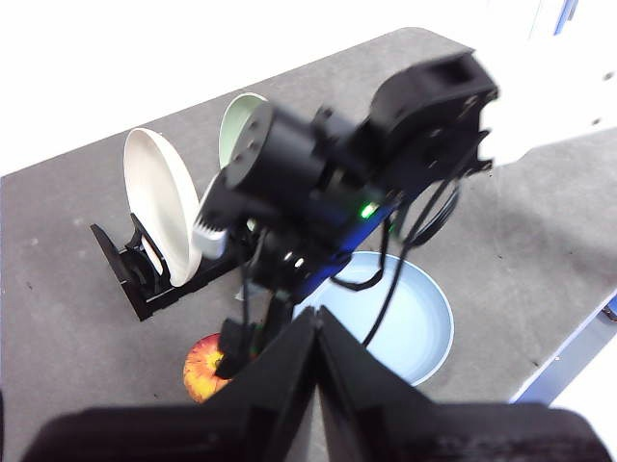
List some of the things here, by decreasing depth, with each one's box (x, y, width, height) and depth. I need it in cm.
- white plate: [123, 128, 78, 159]; 58.0 cm
- light blue plate: [294, 251, 160, 135]; 53.0 cm
- red apple: [183, 333, 46, 70]; 44.0 cm

